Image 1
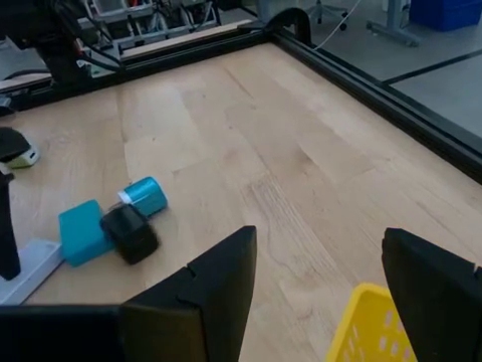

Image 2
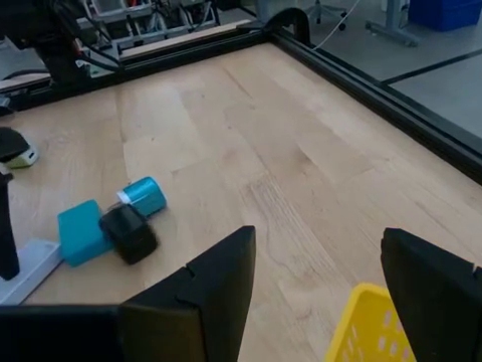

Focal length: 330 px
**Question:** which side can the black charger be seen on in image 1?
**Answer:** left

